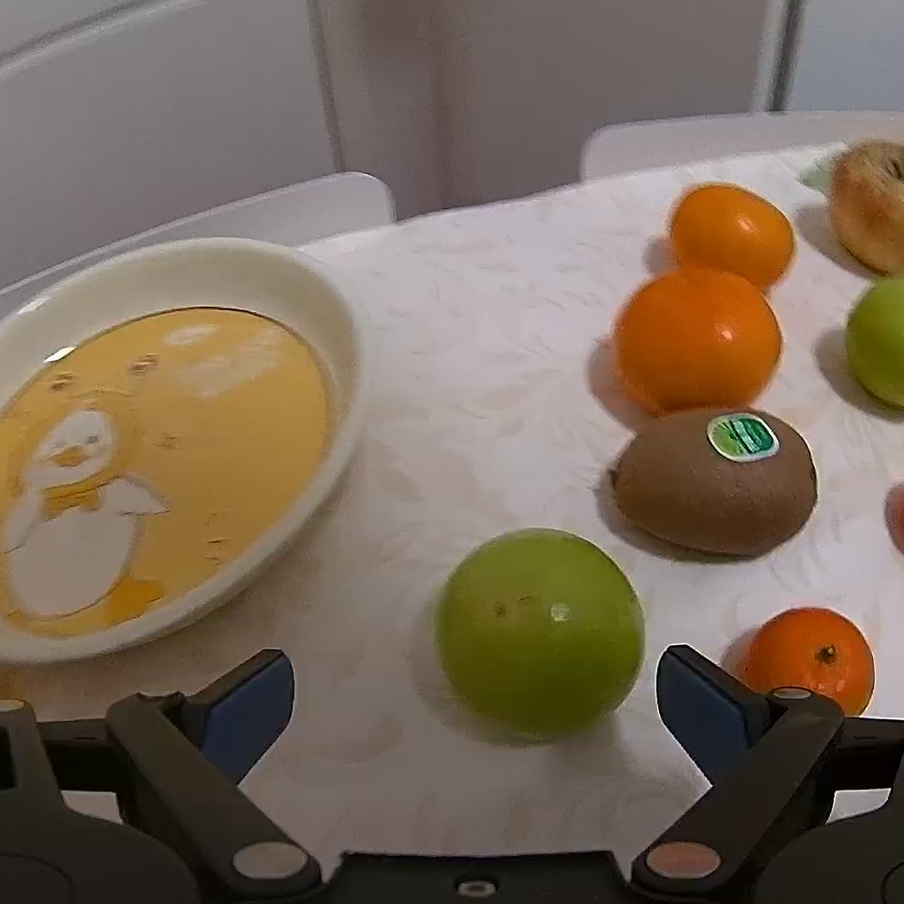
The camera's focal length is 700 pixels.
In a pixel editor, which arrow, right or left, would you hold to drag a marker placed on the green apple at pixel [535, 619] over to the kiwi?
right
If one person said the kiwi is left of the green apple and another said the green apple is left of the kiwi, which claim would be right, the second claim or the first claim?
the second claim
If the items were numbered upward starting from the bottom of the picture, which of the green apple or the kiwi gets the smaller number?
the green apple
